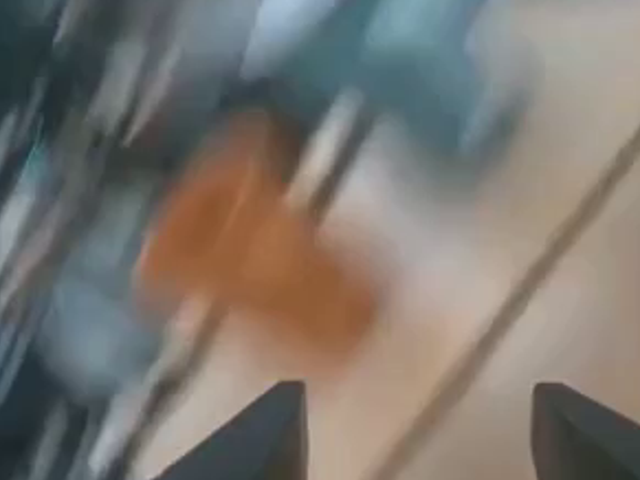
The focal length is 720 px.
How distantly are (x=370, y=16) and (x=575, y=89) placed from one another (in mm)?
111

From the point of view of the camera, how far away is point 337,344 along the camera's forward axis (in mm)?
365

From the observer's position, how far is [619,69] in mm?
328

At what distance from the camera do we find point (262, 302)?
1.192ft

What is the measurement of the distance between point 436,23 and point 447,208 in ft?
0.323

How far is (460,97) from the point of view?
0.335m

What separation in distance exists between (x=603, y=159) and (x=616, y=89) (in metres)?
0.041

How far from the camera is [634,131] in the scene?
0.978ft

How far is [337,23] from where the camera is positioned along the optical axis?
30.7cm

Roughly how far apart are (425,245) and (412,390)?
87 millimetres

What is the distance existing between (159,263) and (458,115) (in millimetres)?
167

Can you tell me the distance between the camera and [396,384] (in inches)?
12.55

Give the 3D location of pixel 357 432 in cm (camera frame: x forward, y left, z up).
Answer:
(31.8, -1.7, -8.8)

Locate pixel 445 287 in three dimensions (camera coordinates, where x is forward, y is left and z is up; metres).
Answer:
(0.333, -0.059, -0.023)

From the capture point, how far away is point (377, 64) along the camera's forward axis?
320mm

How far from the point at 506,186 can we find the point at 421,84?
0.064 metres

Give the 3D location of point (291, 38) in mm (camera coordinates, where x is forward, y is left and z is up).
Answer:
(316, 12, 86)

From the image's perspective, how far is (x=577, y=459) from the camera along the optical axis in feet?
0.281
